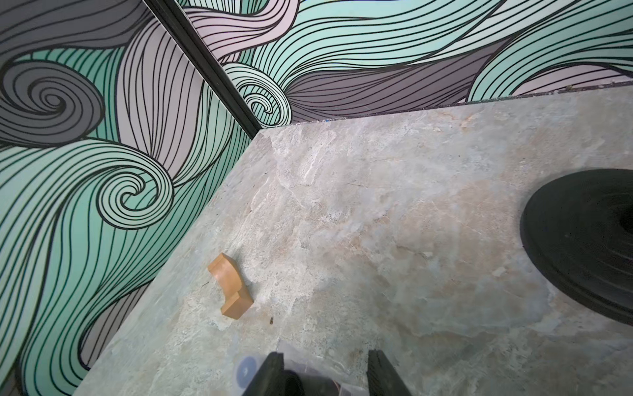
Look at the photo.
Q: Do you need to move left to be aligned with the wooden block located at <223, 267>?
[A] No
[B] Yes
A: [B] Yes
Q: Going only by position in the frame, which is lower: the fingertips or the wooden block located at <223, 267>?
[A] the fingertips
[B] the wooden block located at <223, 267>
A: [A] the fingertips
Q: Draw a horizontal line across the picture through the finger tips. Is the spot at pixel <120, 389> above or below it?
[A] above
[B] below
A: [B] below
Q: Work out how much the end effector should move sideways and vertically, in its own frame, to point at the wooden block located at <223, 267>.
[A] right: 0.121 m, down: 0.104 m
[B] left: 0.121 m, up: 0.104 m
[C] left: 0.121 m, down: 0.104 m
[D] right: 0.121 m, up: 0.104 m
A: [C] left: 0.121 m, down: 0.104 m
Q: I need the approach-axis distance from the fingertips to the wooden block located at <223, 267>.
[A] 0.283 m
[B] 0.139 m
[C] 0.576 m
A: [B] 0.139 m
